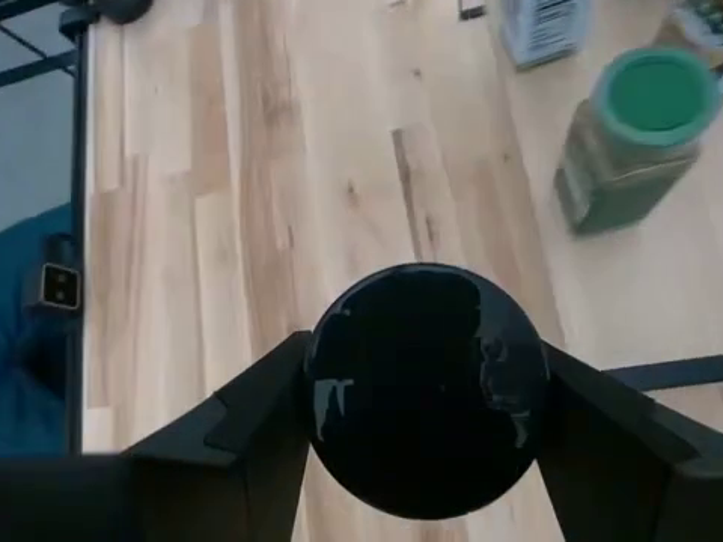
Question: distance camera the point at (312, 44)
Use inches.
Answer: 21.7 in

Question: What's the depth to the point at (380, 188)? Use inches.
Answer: 19.1 in

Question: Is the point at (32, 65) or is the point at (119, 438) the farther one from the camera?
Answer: the point at (32, 65)

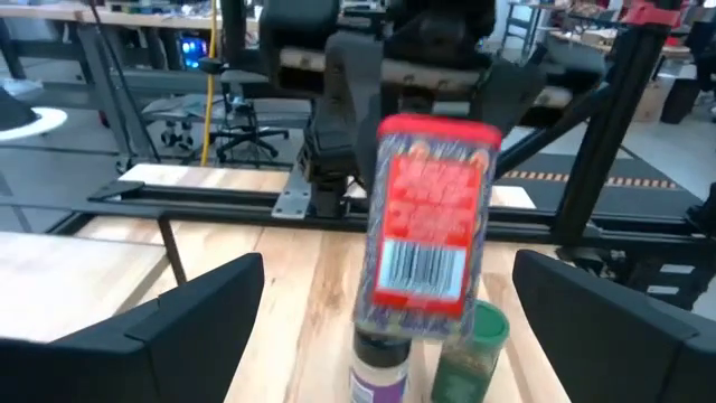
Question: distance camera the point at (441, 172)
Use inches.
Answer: 5.2 in

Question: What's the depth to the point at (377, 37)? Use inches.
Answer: 7.7 in

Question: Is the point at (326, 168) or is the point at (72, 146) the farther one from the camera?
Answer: the point at (72, 146)

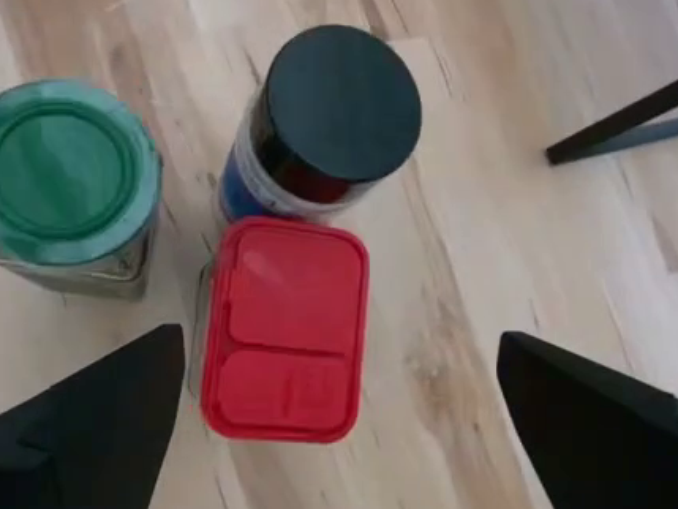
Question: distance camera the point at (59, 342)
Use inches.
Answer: 7.9 in

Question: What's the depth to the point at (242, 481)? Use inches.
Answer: 8.6 in

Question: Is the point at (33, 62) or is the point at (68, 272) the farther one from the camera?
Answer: the point at (33, 62)

